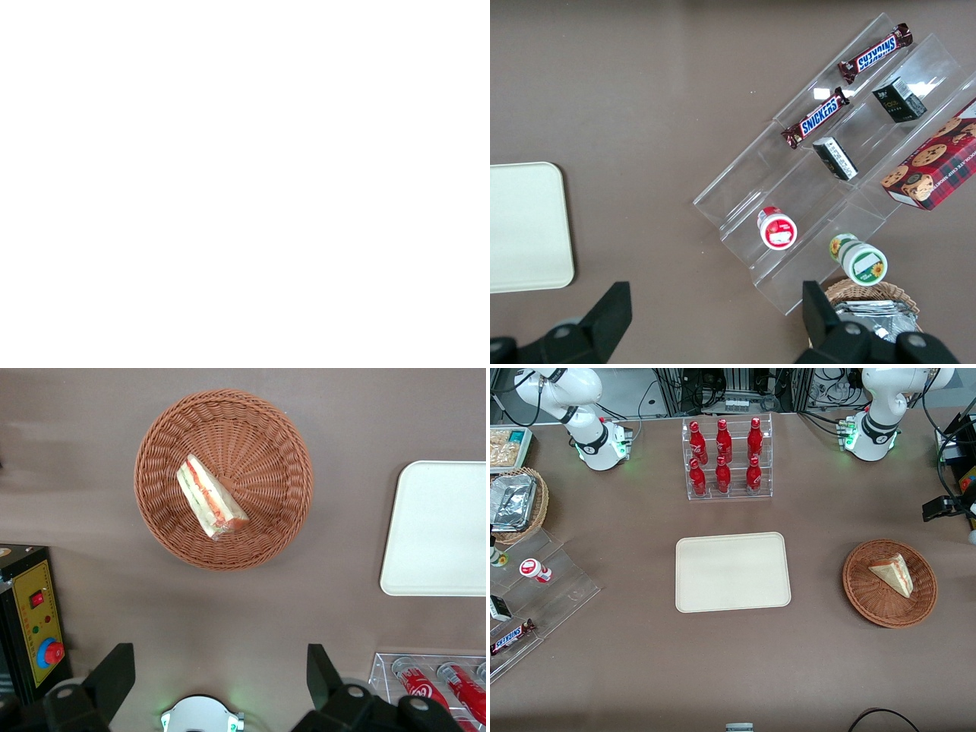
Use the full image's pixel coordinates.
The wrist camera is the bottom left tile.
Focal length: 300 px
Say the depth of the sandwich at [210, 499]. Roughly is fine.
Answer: about 0.45 metres
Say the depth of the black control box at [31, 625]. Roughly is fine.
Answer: about 0.54 metres
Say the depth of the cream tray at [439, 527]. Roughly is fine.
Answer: about 0.56 metres
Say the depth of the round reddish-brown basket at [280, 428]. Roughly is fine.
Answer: about 0.46 metres
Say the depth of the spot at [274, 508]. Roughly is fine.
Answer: about 0.53 metres
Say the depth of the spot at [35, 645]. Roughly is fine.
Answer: about 0.55 metres
